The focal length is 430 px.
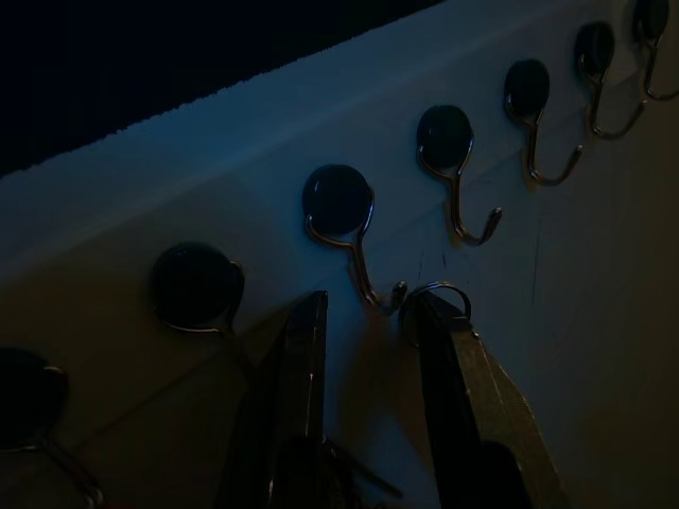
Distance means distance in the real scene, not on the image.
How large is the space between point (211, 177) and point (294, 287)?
3.4 cm

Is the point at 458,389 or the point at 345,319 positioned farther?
the point at 345,319

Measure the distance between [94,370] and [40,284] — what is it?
0.021 meters

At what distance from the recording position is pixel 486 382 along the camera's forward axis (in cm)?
7.5

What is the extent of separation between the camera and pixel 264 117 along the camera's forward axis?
0.101 meters

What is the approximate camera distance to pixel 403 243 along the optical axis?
0.125 m

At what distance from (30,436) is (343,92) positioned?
0.339ft

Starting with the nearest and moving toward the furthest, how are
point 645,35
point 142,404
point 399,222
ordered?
1. point 142,404
2. point 399,222
3. point 645,35

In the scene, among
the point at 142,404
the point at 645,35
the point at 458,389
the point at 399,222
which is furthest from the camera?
the point at 645,35

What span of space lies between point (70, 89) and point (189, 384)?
68mm

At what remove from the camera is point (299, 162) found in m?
0.106

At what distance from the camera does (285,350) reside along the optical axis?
0.083 m

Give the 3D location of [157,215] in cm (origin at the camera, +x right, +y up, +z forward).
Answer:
(-3.9, 0.9, 9.1)

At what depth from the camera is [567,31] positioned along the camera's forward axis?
0.149 meters

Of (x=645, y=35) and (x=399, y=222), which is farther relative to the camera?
(x=645, y=35)

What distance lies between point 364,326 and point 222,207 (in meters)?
0.051

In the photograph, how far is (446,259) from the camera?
0.443 feet

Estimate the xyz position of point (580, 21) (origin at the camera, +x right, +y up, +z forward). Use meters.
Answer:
(0.088, 0.086, 0.152)

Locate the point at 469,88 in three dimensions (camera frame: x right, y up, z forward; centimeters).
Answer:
(4.0, 5.2, 13.0)

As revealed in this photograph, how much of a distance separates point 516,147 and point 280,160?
0.087 meters

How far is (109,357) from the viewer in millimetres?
89

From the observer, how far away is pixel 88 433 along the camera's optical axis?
0.292 ft

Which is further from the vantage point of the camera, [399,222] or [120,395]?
[399,222]
